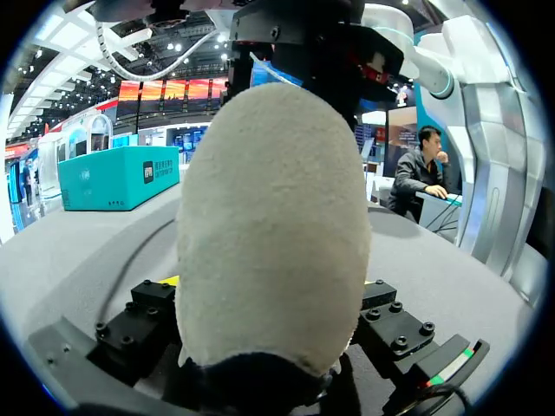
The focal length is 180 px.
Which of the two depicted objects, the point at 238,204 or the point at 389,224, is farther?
the point at 389,224

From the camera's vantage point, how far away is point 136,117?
3.897 meters

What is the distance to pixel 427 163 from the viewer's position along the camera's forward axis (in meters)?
1.027

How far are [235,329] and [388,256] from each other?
22.5 centimetres

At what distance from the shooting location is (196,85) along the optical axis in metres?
4.147

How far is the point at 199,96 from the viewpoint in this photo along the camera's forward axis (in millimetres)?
4286

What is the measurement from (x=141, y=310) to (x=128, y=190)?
0.364m

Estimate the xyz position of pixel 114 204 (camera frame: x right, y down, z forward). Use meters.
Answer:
(-0.348, -0.008, 0.297)

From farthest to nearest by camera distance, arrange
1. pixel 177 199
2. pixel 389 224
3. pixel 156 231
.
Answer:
1. pixel 177 199
2. pixel 389 224
3. pixel 156 231

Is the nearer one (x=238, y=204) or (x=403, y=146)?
(x=238, y=204)

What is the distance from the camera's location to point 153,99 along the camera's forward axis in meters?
3.897

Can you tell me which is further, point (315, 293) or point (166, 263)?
point (166, 263)

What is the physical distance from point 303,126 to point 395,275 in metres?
0.192

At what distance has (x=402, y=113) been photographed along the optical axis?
11.159ft

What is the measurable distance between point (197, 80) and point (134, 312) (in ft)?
19.438

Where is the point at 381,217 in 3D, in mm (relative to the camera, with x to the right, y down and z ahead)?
(240, 21, 348)

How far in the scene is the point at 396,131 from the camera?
3.679 meters

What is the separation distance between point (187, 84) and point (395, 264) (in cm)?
594.4

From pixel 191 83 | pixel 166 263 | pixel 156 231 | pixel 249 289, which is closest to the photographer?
pixel 249 289

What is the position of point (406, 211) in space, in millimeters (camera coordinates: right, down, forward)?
(1053, 27, 1158)

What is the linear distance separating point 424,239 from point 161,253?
39.8 centimetres

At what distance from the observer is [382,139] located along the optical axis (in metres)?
3.967

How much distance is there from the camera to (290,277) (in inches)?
1.68
